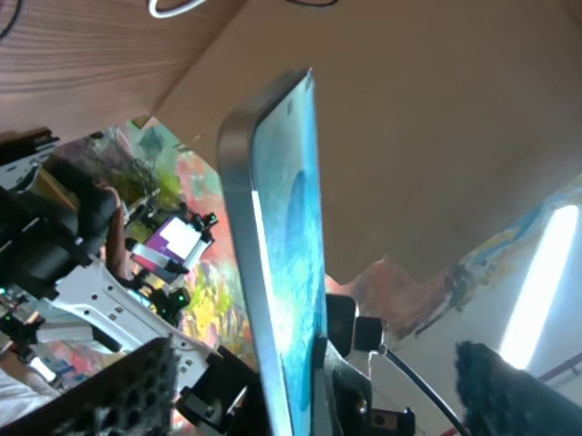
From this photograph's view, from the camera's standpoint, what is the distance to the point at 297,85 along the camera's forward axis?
11.0 cm

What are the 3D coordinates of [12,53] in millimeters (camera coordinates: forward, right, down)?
(378, -252, -150)

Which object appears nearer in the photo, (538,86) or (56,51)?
(56,51)

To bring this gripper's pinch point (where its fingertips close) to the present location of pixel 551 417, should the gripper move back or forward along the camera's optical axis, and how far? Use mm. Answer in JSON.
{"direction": "back", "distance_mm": 37}

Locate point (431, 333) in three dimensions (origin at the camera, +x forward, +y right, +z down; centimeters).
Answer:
(262.0, 96.4, 79.5)

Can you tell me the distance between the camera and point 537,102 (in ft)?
2.547

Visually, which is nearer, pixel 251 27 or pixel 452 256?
pixel 251 27

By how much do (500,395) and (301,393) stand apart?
3.11 inches

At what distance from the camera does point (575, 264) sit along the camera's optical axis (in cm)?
233.8

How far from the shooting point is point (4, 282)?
447 millimetres

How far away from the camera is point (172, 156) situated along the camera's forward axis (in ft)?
7.884

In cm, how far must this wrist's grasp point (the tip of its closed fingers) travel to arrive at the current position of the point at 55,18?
42.6

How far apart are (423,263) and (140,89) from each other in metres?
0.752

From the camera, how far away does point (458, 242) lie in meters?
0.950

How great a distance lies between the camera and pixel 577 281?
7.610 ft

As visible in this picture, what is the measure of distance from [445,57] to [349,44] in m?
0.198

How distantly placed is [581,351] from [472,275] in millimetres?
780

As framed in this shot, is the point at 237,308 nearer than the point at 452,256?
No

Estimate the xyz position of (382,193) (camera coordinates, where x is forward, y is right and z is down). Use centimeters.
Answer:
(92.3, 21.9, -5.9)

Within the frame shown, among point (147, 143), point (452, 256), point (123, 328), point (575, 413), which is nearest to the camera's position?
point (575, 413)

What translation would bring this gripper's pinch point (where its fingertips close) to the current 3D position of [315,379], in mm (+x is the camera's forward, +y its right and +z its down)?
(61, 3, 31)

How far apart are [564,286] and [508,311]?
0.378 m

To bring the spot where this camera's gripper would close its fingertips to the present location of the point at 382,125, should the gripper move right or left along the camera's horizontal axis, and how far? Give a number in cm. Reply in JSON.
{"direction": "right", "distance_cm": 19.6}

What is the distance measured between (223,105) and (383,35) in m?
0.377

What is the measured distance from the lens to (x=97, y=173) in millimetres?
2389

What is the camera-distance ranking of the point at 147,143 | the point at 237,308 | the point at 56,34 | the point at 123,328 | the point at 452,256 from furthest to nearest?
the point at 237,308 → the point at 147,143 → the point at 452,256 → the point at 123,328 → the point at 56,34

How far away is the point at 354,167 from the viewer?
0.907m
